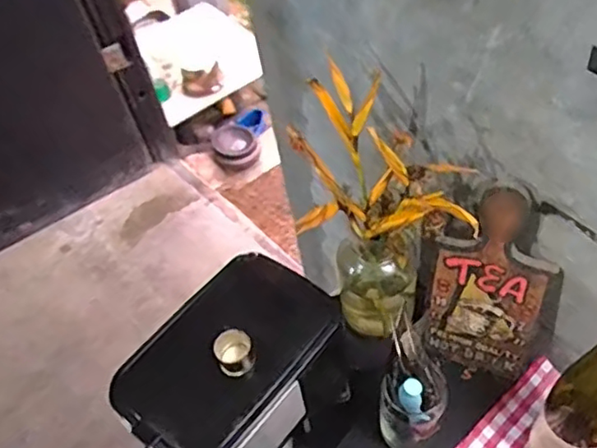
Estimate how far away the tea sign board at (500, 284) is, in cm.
72.3
